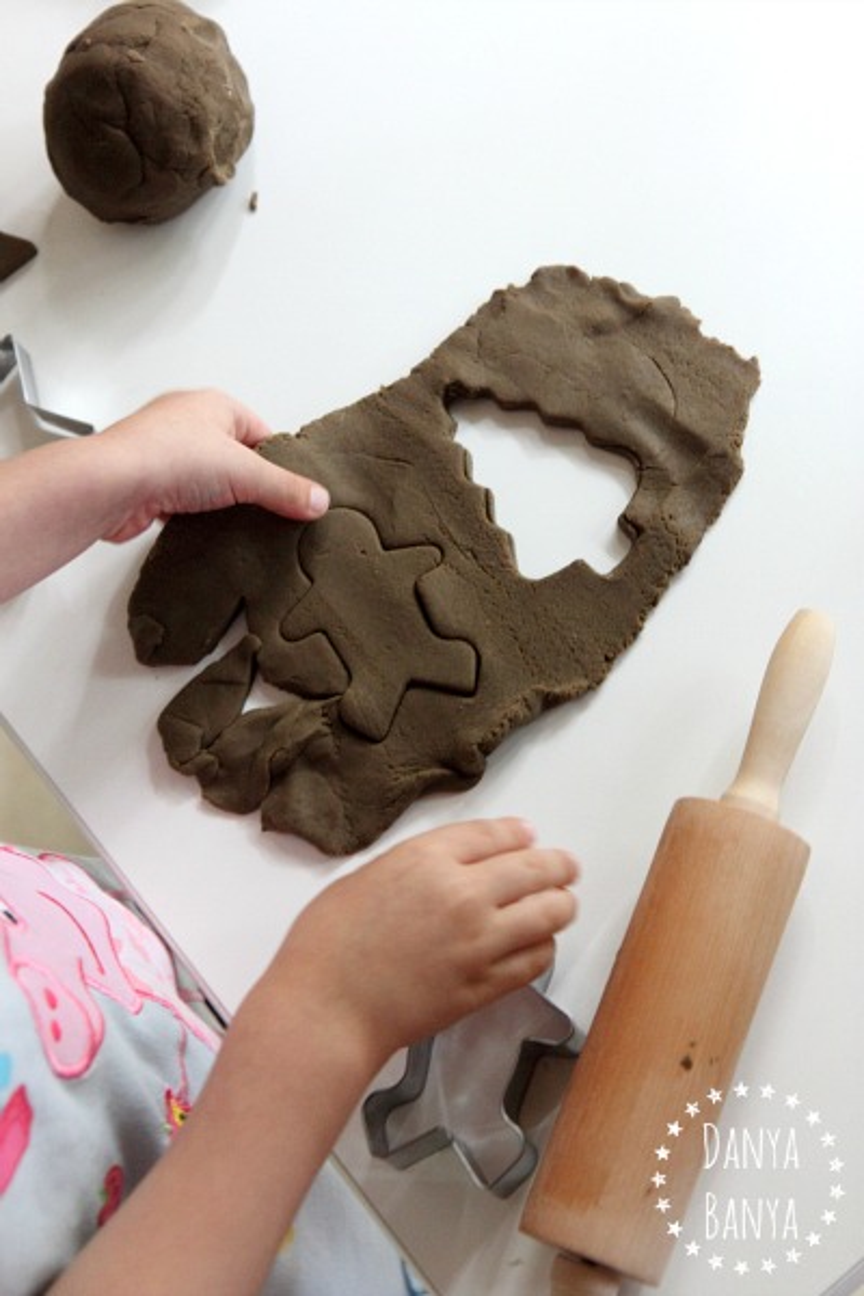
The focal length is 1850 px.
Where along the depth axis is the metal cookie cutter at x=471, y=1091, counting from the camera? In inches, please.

24.5in

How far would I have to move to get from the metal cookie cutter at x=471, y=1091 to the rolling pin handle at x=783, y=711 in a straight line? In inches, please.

6.5in

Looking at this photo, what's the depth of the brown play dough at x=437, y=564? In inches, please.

27.7in

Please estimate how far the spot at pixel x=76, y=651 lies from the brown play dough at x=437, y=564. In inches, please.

5.7in

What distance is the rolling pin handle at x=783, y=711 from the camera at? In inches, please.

24.6in

